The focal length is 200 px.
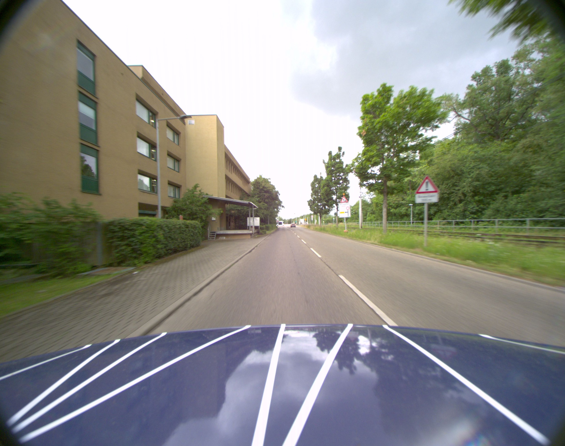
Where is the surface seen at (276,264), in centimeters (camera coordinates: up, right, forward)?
(-161, -31, 805)

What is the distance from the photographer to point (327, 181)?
25209 mm

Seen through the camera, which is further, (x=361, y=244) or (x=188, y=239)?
(x=361, y=244)

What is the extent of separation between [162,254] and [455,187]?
3034cm

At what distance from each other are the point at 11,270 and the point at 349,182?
27.0 metres

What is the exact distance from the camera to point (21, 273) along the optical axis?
6706mm

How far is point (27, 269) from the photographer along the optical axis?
6.74 meters

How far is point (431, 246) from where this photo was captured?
8.48 m

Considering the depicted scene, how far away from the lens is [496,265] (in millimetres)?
5664

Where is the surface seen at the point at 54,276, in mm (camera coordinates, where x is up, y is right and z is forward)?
(-1713, -7621, 6603)

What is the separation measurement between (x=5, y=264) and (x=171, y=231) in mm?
5514

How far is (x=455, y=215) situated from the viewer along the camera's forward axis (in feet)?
77.3

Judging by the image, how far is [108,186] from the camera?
12147mm

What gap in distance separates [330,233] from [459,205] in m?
14.8

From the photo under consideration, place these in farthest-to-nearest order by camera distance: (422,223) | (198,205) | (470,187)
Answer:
(422,223) > (470,187) > (198,205)

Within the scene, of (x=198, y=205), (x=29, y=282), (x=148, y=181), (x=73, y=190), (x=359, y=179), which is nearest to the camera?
(x=29, y=282)

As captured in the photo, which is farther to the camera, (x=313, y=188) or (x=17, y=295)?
(x=313, y=188)

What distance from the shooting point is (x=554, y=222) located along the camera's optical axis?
620 inches

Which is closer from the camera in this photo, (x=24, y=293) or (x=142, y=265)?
(x=24, y=293)

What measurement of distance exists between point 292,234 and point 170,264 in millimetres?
21024

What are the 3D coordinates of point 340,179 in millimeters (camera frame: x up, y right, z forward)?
(5946, 7471, 25983)

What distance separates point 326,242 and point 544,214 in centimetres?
1774

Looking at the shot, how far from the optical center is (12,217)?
288 inches
